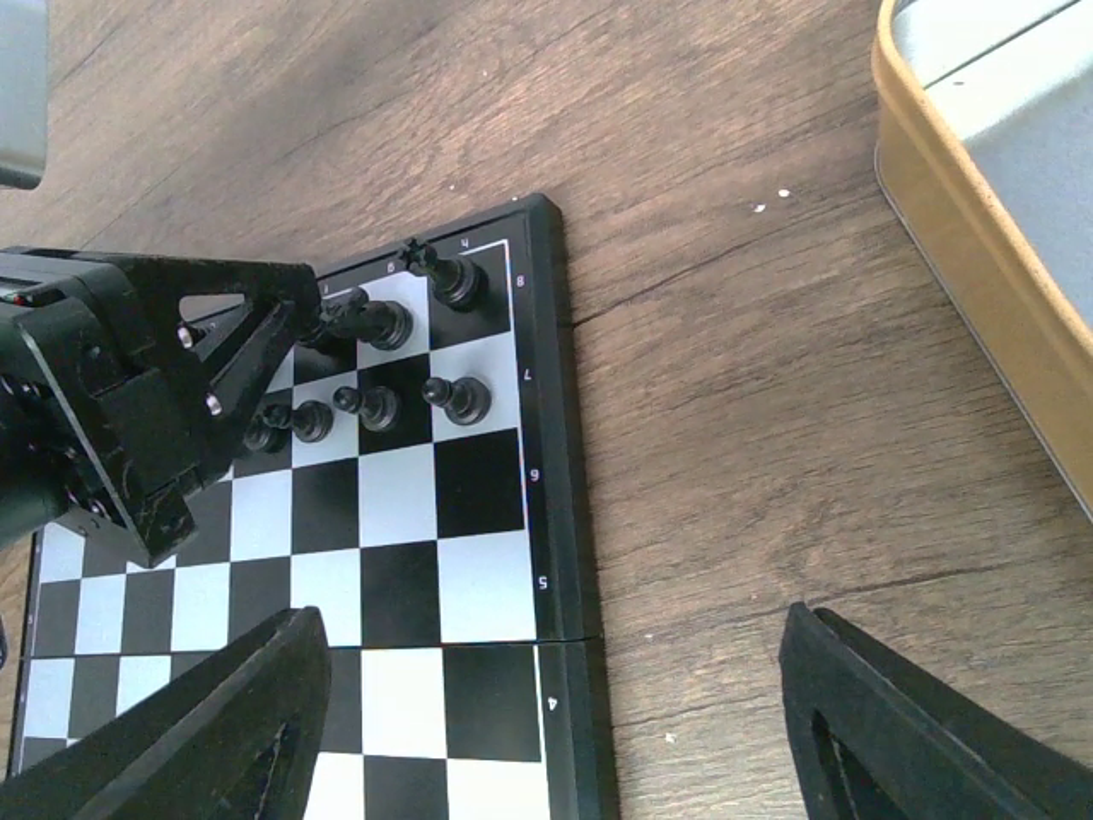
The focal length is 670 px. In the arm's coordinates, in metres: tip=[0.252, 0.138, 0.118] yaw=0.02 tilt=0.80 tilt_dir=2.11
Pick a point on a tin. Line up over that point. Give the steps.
Tin: pixel (957, 222)
Where the gripper would land: (724, 611)
Gap right in the image: about 0.064 m
Gap up in the image: about 0.085 m
Image right, in the arm's axes = (cos(yaw), sin(yaw)) = (cos(0.02), sin(0.02)) = (1.000, 0.020)
Image up, in the arm's axes = (-sin(yaw), cos(yaw)) = (-0.020, 1.000)
Move = gap right * image right + gap up * image up = 0.064 * (1.000, 0.020) + 0.085 * (-0.020, 1.000) = (0.062, 0.086) m
Goal = tip + move = (0.252, 0.138) + (0.062, 0.086) = (0.314, 0.224) m
Length of the move = sqrt(0.062^2 + 0.086^2) = 0.106 m
Already lined up (within 0.02 m)? 0.106 >= 0.02, so no
